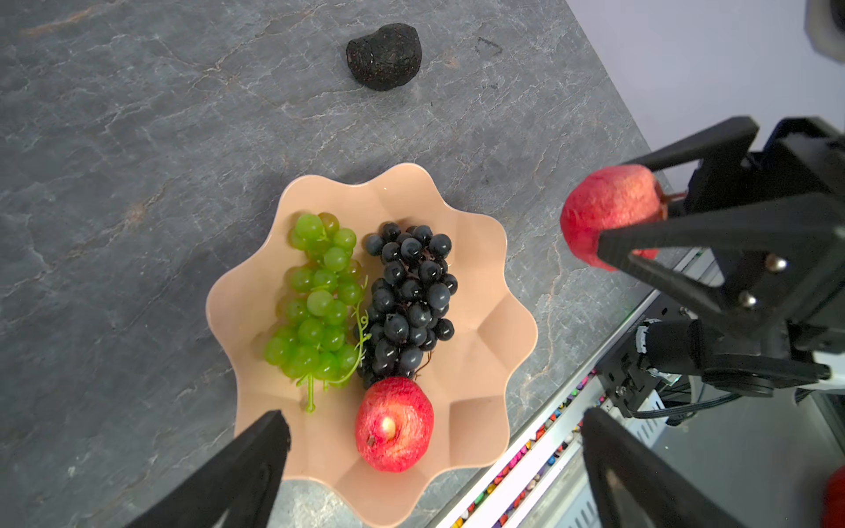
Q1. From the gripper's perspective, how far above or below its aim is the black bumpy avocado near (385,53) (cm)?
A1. up 12.8

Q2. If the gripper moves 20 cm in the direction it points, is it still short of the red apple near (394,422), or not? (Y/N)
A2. N.

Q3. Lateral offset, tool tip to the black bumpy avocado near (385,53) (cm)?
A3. left 3.8

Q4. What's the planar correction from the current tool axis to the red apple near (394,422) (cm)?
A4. left 2.0, then down 9.8

